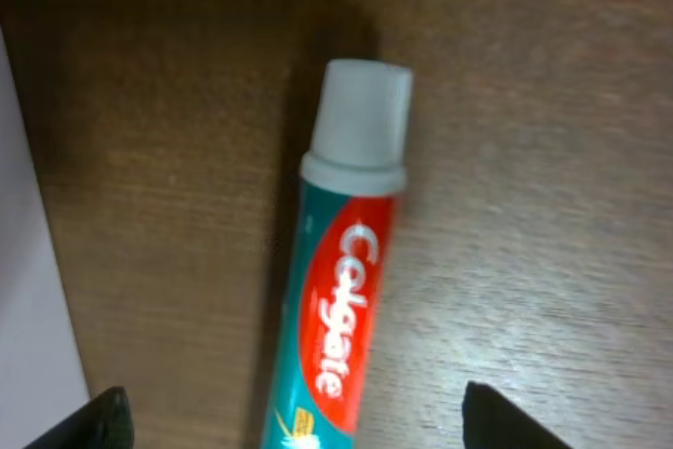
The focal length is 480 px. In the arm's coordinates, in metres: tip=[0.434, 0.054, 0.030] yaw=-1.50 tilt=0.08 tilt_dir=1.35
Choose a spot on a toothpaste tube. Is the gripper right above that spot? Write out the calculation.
Toothpaste tube: at (353, 170)
Spot straight below the gripper: (291, 350)
Error right in the image ~ 0.012 m
Error up in the image ~ 0.044 m
Image right, in the arm's axes = (cos(yaw), sin(yaw)) = (cos(-1.50), sin(-1.50)) = (0.071, -0.997)
Image up, in the arm's axes = (-sin(yaw), cos(yaw)) = (0.997, 0.071)
Move = error right * image right + error up * image up = 0.012 * (0.071, -0.997) + 0.044 * (0.997, 0.071) = (0.045, -0.009) m
Target = tip + move = (0.434, 0.054) + (0.045, -0.009) = (0.479, 0.045) m
Distance to move = sqrt(0.045**2 + (-0.009)**2) = 0.046 m
Lined up (within 0.02 m)? 0.046 >= 0.02, so no
